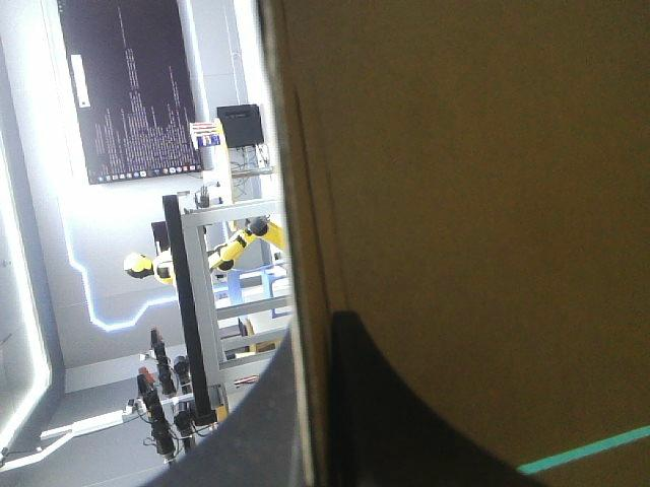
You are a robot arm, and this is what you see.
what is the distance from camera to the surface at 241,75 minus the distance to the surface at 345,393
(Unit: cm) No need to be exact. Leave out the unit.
444
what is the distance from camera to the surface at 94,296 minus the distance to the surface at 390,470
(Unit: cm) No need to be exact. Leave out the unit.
442
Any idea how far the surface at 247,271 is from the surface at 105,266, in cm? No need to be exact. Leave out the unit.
132
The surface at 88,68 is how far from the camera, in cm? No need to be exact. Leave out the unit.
430
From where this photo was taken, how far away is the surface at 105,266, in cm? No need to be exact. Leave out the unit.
447
